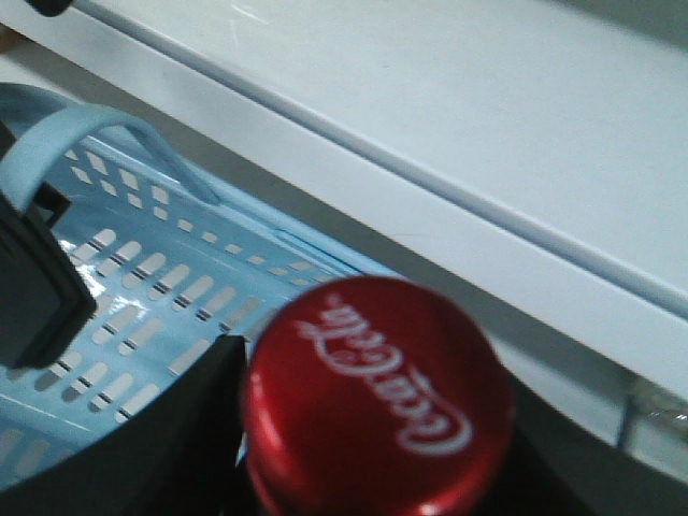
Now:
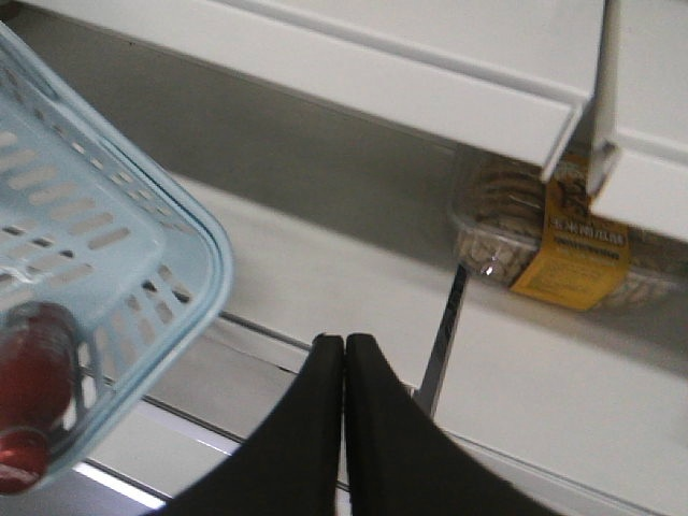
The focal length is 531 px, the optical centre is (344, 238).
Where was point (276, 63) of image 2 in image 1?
[541, 305]
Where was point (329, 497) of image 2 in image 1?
on the gripper
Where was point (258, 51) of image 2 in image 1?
[521, 287]
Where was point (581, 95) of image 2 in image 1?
out of view
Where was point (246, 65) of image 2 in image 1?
[500, 294]
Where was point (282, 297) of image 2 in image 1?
hidden
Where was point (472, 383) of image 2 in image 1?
out of view
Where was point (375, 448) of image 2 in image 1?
on the gripper
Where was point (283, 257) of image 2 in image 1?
hidden
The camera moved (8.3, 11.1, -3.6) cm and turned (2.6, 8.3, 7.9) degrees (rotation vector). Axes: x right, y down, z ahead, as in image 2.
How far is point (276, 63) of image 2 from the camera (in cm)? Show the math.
Same point in image 1: (541, 305)
Lens distortion: small
Without the rotation = (541, 305) rotated by (-2.6, -8.3, -7.9) degrees = (467, 305)
Disparity in y = 305 - 63 = 242 px
Pixels from centre = 305 - 238 = 67 px
Depth = (focal length * move down - pixels from centre * move ahead) / disparity = (531 * 11.1 - 67 * (-3.6)) / 242 = (5894.1 - (-241.2)) / 242 = 6135.3 / 242 = 25.4 cm
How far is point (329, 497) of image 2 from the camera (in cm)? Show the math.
Same point in image 1: it moves with the camera, so can't triangulate
Depth ~ 6.3 cm
